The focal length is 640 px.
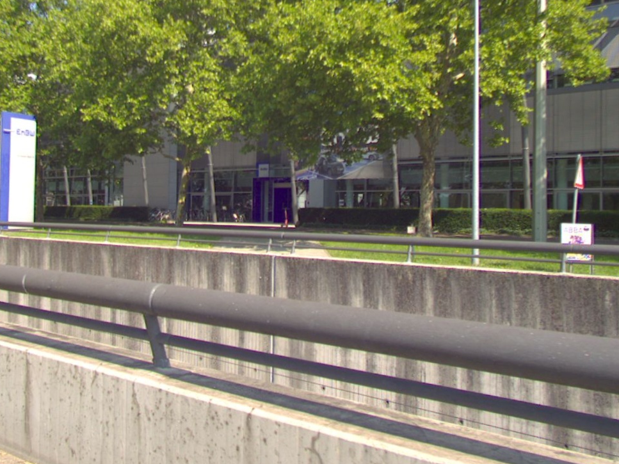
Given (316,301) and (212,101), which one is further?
(212,101)

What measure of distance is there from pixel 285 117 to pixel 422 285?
51.6 feet

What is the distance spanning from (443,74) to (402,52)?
18.4 ft

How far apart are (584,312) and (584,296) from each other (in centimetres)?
21

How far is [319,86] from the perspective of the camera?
2094 centimetres

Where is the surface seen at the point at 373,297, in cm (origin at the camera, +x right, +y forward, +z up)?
(99, 1081, -102)

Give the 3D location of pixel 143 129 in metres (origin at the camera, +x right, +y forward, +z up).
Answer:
(-7.69, 28.57, 4.59)

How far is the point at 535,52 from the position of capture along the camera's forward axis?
2774cm

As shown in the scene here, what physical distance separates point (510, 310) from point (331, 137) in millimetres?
18033

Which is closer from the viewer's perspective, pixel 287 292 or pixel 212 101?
pixel 287 292

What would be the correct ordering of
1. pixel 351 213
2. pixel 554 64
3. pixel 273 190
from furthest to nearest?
pixel 273 190
pixel 351 213
pixel 554 64

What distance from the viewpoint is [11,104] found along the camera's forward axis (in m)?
33.6

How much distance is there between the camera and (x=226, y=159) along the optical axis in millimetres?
57234

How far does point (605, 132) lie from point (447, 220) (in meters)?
14.4

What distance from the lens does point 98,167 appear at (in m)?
32.1

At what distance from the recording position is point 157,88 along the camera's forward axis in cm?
2781

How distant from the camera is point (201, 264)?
42.0ft

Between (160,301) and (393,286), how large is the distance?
536 cm

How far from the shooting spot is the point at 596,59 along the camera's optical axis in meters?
25.6

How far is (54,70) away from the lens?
102ft

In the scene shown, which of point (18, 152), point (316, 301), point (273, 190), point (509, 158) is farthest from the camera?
point (273, 190)

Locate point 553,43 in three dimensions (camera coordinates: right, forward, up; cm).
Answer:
(908, 2561, 699)
